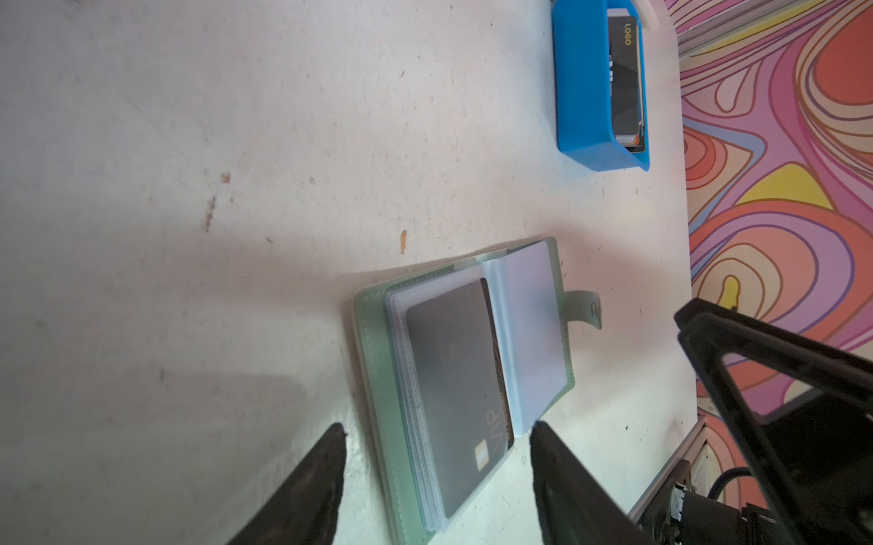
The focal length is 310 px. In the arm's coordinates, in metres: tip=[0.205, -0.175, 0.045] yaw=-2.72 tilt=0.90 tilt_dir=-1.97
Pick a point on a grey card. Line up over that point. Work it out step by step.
Grey card: pixel (454, 368)
Where the gripper would land: (385, 419)
Offset right in the image ≈ 0.033 m
Offset up in the image ≈ 0.013 m
Image right, in the arm's axes = (cos(yaw), sin(yaw)) = (cos(-2.72), sin(-2.72)) = (-0.912, -0.409)
Image up, in the arm's axes = (-sin(yaw), cos(yaw)) = (0.409, -0.912)
Move = offset right * image right + offset up * image up = 0.033 * (-0.912, -0.409) + 0.013 * (0.409, -0.912) = (-0.025, -0.025) m
Target = tip + move = (0.205, -0.175) + (-0.025, -0.025) = (0.180, -0.200) m
Distance to move = sqrt((-0.025)^2 + (-0.025)^2) = 0.035 m
Lined up before moving (within 0.02 m)? 0.035 >= 0.02, so no
